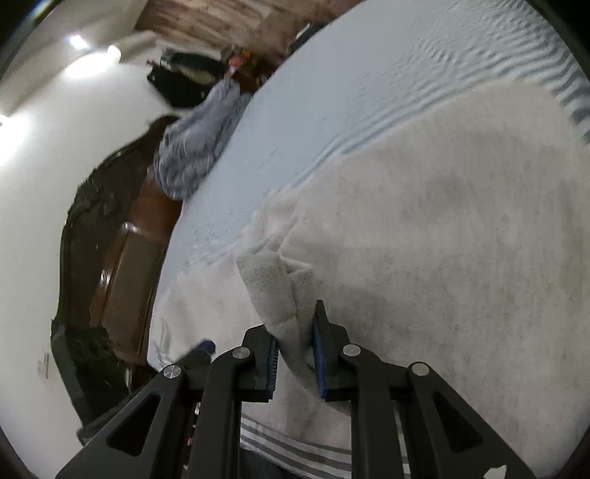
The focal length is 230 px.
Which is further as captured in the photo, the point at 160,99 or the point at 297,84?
the point at 160,99

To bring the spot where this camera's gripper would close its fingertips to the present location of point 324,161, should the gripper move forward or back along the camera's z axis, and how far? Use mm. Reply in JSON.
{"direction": "forward", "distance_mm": 87}

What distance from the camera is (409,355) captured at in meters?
0.10

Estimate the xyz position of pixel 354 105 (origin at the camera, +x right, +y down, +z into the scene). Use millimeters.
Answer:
(69, -169, 220)

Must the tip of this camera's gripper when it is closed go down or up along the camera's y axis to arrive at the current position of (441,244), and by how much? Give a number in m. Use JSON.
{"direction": "up", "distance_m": 0.040}

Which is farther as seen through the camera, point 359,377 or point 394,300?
point 394,300

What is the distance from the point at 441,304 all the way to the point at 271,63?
3433mm

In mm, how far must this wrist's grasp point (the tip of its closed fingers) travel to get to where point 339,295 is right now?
34

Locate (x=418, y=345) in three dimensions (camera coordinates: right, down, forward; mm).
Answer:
(64, 49, 97)

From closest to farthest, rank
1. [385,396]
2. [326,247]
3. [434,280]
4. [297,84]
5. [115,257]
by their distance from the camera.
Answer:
1. [385,396]
2. [434,280]
3. [326,247]
4. [297,84]
5. [115,257]

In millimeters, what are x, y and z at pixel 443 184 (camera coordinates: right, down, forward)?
(91, -40, 113)

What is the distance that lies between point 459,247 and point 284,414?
0.17 m

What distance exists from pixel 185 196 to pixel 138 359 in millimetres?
919

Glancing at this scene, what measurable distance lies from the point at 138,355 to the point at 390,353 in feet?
4.01

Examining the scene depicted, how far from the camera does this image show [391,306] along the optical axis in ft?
0.39

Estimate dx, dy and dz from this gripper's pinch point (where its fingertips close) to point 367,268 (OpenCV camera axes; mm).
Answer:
(45, -25, 10)

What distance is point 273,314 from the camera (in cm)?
9.6

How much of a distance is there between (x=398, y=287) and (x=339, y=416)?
0.09m

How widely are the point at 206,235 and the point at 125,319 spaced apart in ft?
2.85

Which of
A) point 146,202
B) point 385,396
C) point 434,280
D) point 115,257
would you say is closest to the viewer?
point 385,396

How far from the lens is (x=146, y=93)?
4.836ft

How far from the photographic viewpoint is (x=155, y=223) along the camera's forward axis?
46.35 inches

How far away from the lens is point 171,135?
2.858ft

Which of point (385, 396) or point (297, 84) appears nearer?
point (385, 396)

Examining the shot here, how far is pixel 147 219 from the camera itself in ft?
3.79

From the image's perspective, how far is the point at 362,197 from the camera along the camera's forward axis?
0.522 feet

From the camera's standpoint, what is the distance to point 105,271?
0.92 meters
